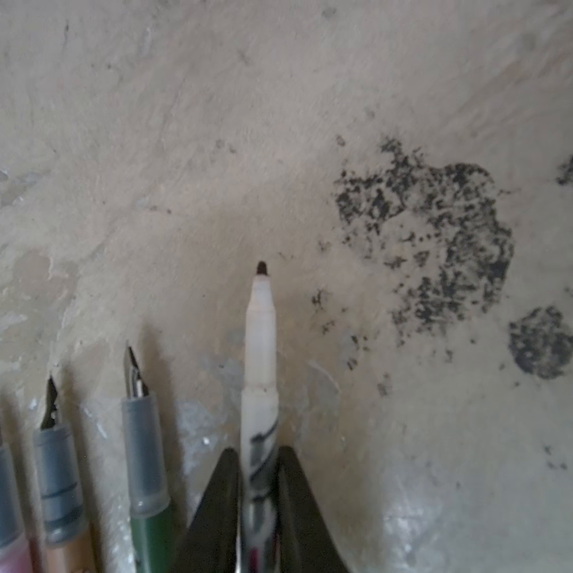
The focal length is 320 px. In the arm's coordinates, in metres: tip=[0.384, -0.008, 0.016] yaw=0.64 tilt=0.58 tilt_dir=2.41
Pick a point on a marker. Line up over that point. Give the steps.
Marker: at (259, 534)
Spot straight below the gripper: (250, 468)
Gap right in the picture ≈ 0.004 m
Gap up in the picture ≈ -0.006 m
Picture right, in the arm's axes = (cos(yaw), sin(yaw)) = (cos(0.64), sin(0.64)) = (0.802, 0.597)
Picture up, in the arm's axes = (-sin(yaw), cos(yaw)) = (-0.597, 0.802)
Move = gap right × picture right + gap up × picture up = 0.004 × (0.802, 0.597) + (-0.006) × (-0.597, 0.802) = (0.007, -0.002) m
New position = tip + move = (0.384, -0.008) + (0.007, -0.002) = (0.391, -0.010) m
Length of the move = √(0.007² + (-0.002)²) = 0.007 m
Lined up before moving (within 0.02 m)? 0.007 < 0.02, so yes
